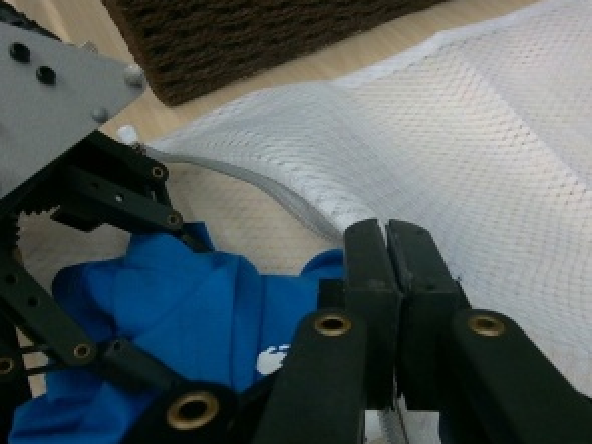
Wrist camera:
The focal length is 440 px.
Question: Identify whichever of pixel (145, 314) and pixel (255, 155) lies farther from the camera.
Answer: pixel (255, 155)

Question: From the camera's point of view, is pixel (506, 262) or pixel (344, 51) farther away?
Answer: pixel (344, 51)

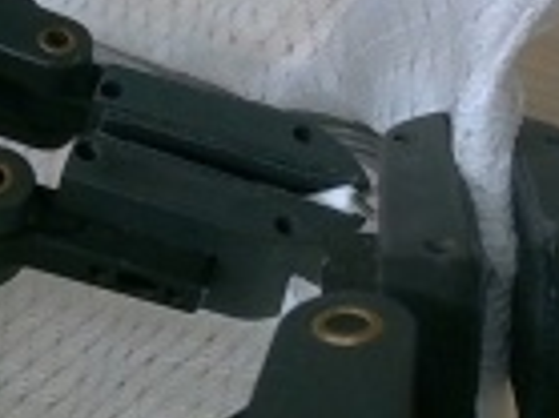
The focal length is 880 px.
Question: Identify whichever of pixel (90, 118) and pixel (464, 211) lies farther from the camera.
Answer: pixel (90, 118)

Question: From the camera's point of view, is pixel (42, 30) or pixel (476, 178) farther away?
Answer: pixel (42, 30)

